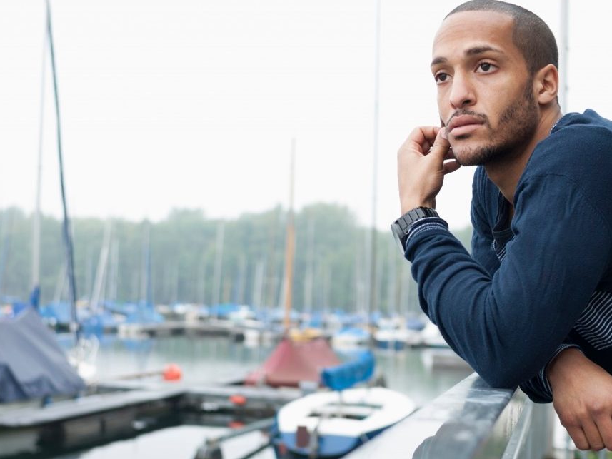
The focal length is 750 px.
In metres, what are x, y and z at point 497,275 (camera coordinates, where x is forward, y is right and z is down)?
(1.21, 0.30, 0.07)

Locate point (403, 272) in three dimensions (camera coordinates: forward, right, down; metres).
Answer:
(62.61, 8.04, 3.54)

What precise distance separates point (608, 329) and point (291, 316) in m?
61.2

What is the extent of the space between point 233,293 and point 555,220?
76.9 meters

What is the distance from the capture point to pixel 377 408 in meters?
12.5

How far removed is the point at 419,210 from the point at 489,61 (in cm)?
31

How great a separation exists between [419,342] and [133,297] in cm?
3278

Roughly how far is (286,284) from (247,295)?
50357 mm

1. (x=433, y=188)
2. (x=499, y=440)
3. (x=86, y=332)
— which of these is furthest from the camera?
(x=86, y=332)

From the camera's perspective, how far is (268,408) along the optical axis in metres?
16.1

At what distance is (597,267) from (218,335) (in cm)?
5324

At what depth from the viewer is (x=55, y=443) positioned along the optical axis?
12957 mm

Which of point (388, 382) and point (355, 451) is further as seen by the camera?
point (388, 382)

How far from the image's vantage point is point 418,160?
162 centimetres

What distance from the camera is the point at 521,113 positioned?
141 centimetres

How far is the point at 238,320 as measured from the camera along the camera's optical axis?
5954 centimetres

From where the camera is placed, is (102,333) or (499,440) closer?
(499,440)

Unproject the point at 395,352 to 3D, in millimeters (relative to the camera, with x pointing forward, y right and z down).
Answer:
(42847, 5065, 6976)

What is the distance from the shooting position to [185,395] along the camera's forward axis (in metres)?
17.0

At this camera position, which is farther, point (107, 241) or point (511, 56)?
point (107, 241)

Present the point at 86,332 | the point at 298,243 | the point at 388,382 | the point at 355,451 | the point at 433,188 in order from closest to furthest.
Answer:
the point at 355,451
the point at 433,188
the point at 388,382
the point at 86,332
the point at 298,243

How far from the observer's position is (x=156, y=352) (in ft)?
123

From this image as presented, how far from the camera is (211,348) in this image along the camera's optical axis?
4174 cm
